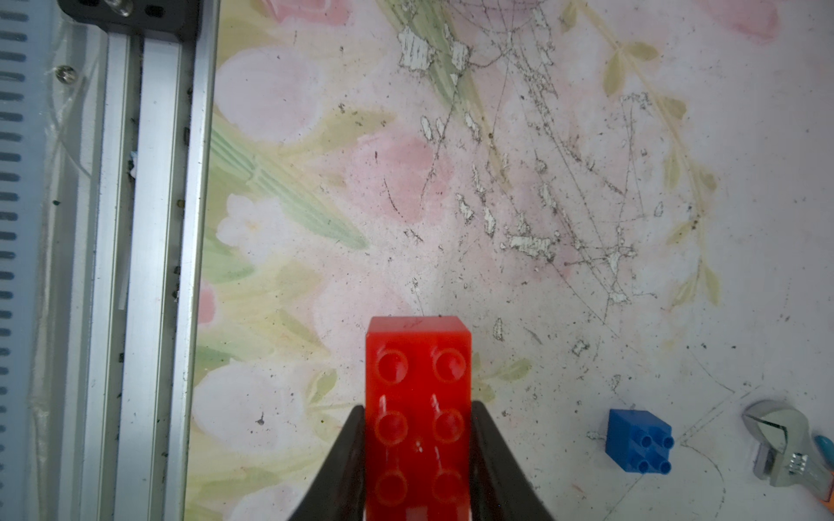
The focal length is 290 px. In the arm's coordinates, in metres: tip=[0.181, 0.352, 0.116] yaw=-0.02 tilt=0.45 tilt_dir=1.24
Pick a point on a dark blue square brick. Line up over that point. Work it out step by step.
Dark blue square brick: pixel (638, 442)
Spot straight below the gripper: (414, 421)
Error right in the image ≈ 0.164 m
Error up in the image ≈ -0.069 m
Image right, in the arm's axes = (cos(yaw), sin(yaw)) = (cos(-0.02), sin(-0.02)) = (1.000, -0.020)
Image up, in the arm's axes = (-sin(yaw), cos(yaw)) = (0.020, 1.000)
Move = error right * image right + error up * image up = 0.164 * (1.000, -0.020) + (-0.069) * (0.020, 1.000) = (0.163, -0.072) m
Target = tip + move = (0.181, 0.352) + (0.163, -0.072) = (0.344, 0.280) m
Length of the move = sqrt(0.163^2 + (-0.072)^2) = 0.178 m
Lined up before the move (within 0.02 m)? 0.178 >= 0.02, so no
